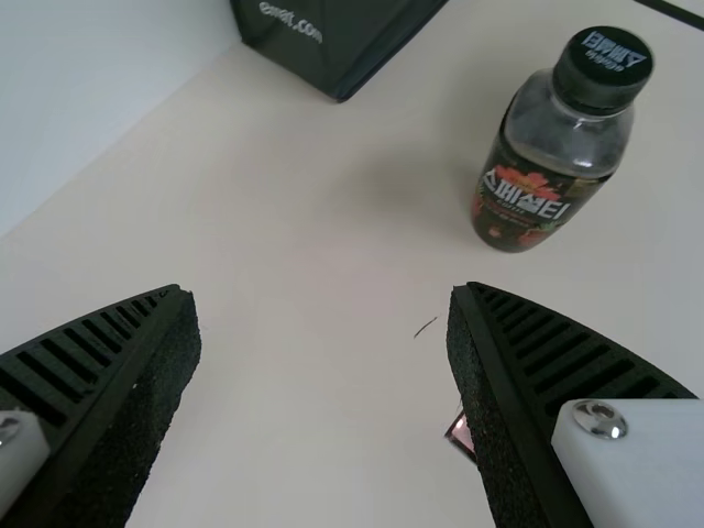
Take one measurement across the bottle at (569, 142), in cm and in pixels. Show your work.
Real size ≈ 6.5 cm
Endpoints: (504, 117), (619, 162)
Apparent size = √((619 − 504)² + (162 − 117)²) = 123 px
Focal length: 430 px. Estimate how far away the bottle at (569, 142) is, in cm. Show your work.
Depth = focal length × real size / apparent size = 430 × 6.5 / 123 = 22.7 cm
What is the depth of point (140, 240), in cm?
34.9
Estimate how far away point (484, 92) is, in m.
0.39
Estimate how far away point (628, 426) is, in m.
0.07
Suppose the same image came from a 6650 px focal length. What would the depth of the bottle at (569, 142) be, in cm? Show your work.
Depth = focal length × real size / apparent size = 6650 × 6.5 / 123 = 351.4 cm
